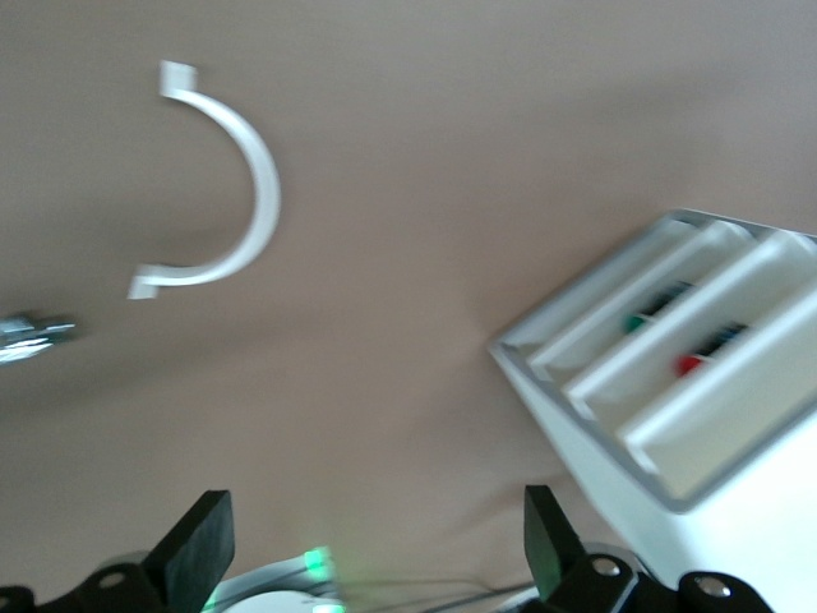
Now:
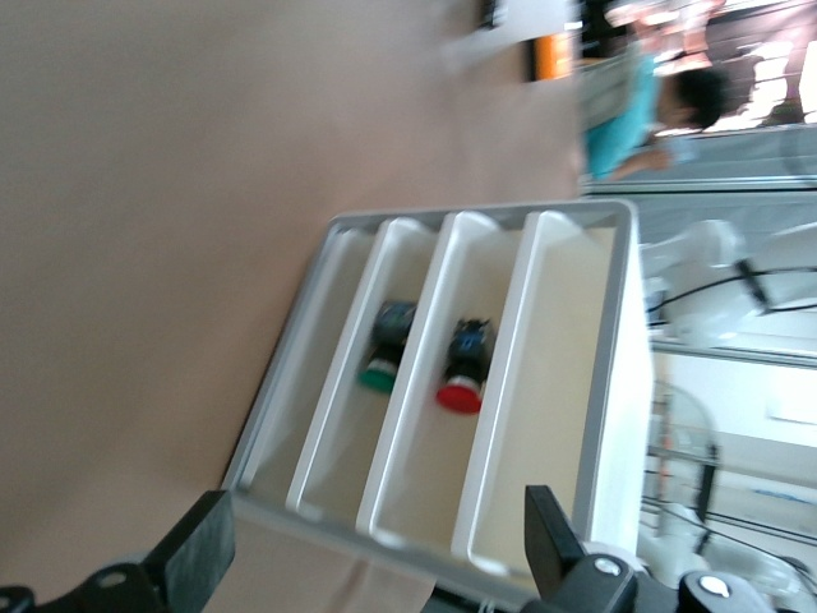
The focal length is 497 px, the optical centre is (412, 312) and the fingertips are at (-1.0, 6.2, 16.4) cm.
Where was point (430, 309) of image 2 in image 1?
[702, 296]
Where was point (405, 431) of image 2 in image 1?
[634, 362]
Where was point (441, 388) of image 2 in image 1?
[682, 359]
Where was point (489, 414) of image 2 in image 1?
[690, 381]
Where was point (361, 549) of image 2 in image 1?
[556, 405]
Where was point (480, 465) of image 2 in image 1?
[662, 405]
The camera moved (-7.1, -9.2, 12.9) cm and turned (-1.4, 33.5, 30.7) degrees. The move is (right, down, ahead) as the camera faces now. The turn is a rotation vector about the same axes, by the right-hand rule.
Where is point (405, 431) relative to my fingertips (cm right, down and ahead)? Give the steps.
In image 1: (634, 362)
Lens distortion: small
Corrected for the turn = (634, 362) rotated by (1.4, -33.5, -30.7) degrees = (334, 310)
Shift in y = 310 - 431 = -121 px
Pixels from centre = 310 - 312 = -2 px
Depth = (focal length * move down - pixels from centre * move ahead) / shift = (497 * (-9.2) - (-2) * 12.9) / (-121) = (-4572.4 - (-25.8)) / (-121) = -4546.6 / (-121) = 37.6 cm
Right of the camera = (x - centre x) * depth / focal length = (405 - 412) * 37.6 / 497 = -0.5 cm
Down from the camera = (y - centre y) * depth / focal length = (431 - 312) * 37.6 / 497 = 9.0 cm
Offset = (right, down, depth) - fingertips = (-0.5, 9.0, 37.6) - (-1.0, 6.2, 16.4) = (0.5, 2.8, 21.2) cm
Between the fingers? no
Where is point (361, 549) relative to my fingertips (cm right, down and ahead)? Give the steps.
In image 1: (556, 405)
Lens distortion: small
Corrected for the turn = (556, 405) rotated by (1.4, -33.5, -30.7) degrees = (295, 384)
Shift in y = 384 - 549 = -165 px
Pixels from centre = 384 - 312 = 72 px
Depth = (focal length * move down - pixels from centre * move ahead) / shift = (497 * (-9.2) - 72 * 12.9) / (-165) = (-4572.4 - 928.8) / (-165) = -5501.2 / (-165) = 33.3 cm
Right of the camera ≈ -3.4 cm
Down from the camera ≈ 16.1 cm
Offset = (right, down, depth) - fingertips = (-3.4, 16.1, 33.3) - (-1.0, 6.2, 16.4) = (-2.4, 9.9, 16.9) cm
Between the fingers? no
